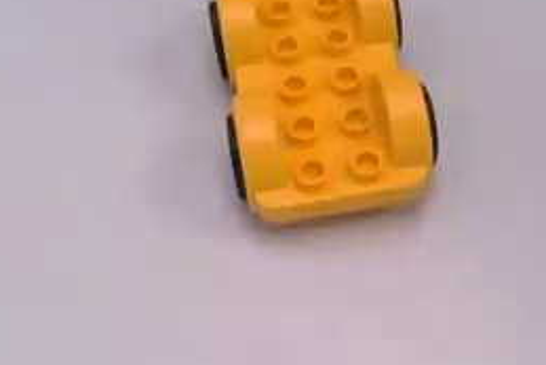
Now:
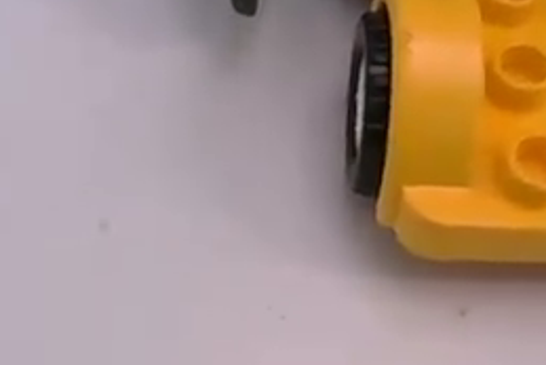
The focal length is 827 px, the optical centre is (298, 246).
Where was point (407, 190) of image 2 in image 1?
[256, 196]
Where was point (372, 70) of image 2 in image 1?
[230, 145]
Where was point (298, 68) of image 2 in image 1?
[207, 139]
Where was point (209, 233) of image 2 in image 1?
[177, 232]
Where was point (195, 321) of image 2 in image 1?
[177, 274]
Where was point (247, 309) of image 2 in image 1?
[200, 263]
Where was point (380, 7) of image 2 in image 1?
[231, 113]
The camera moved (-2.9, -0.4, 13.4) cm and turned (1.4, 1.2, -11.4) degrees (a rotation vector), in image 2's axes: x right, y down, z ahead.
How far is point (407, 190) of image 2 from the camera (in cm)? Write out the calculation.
Same point in image 1: (256, 196)
Lens distortion: small
With the camera's turn undone = (256, 196) rotated by (-1.4, -1.2, 11.4) degrees = (248, 207)
Disparity in x = 248 − 407 = -159 px
Pixels from centre = 248 − 298 = -50 px
Depth = (focal length × move right − pixels from centre × move ahead) / disparity = (827 × (-2.9) − (-50) × 13.4) / (-159) = (-2398.3 − (-670)) / (-159) = -1728.3 / (-159) = 10.9 cm
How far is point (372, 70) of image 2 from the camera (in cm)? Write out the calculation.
Same point in image 1: (230, 145)
Lens distortion: small
With the camera's turn undone = (230, 145) rotated by (-1.4, -1.2, 11.4) degrees = (232, 152)
Disparity in x = 232 − 372 = -140 px
Pixels from centre = 232 − 298 = -66 px
Depth = (focal length × move right − pixels from centre × move ahead) / disparity = (827 × (-2.9) − (-66) × 13.4) / (-140) = (-2398.3 − (-884.4)) / (-140) = -1513.9 / (-140) = 10.8 cm
